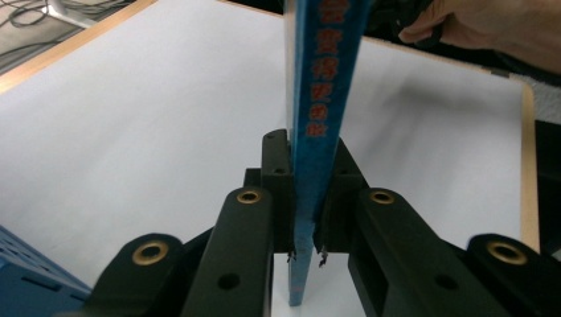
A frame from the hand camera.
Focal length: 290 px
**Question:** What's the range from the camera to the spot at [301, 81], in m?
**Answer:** 0.059 metres

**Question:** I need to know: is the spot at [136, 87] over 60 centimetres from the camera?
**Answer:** no

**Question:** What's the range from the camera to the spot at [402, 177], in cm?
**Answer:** 24.9 centimetres

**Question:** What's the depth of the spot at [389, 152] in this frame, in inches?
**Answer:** 10.4 inches

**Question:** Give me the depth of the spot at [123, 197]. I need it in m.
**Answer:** 0.235 metres

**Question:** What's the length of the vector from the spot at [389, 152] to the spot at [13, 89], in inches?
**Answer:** 16.0 inches

